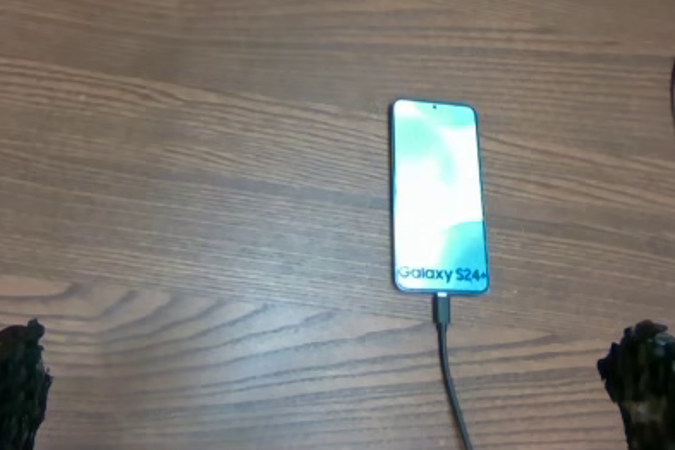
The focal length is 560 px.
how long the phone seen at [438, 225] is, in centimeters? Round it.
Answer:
16 cm
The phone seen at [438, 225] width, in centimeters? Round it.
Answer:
8 cm
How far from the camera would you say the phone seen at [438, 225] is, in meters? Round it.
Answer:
0.44 m
